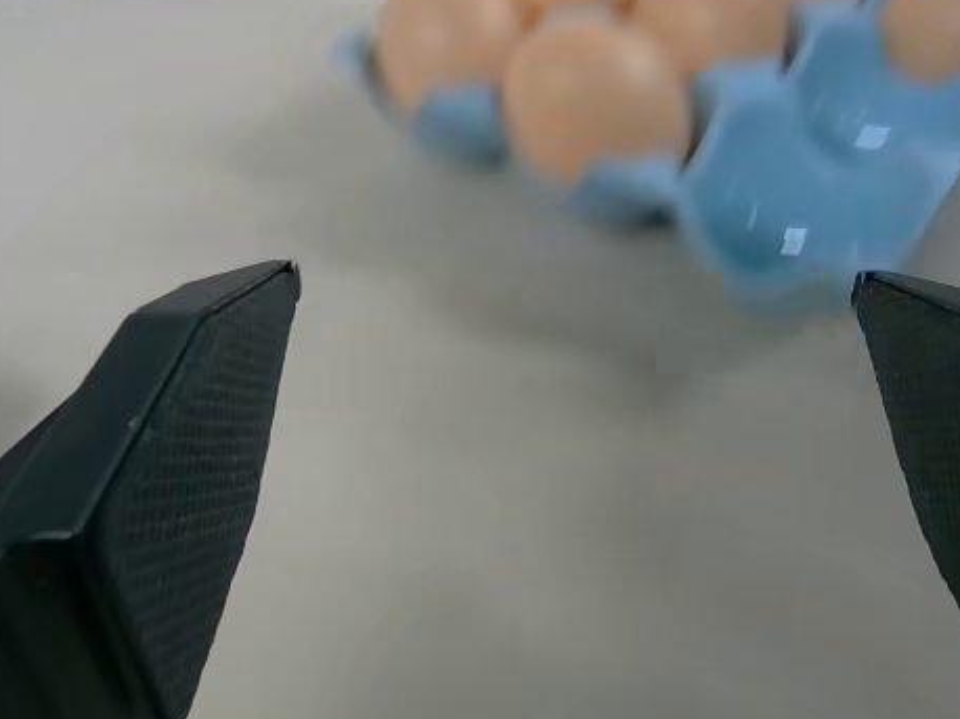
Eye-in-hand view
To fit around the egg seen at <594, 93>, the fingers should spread 1.5 inches.
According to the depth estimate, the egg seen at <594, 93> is 6.7 inches from the camera.
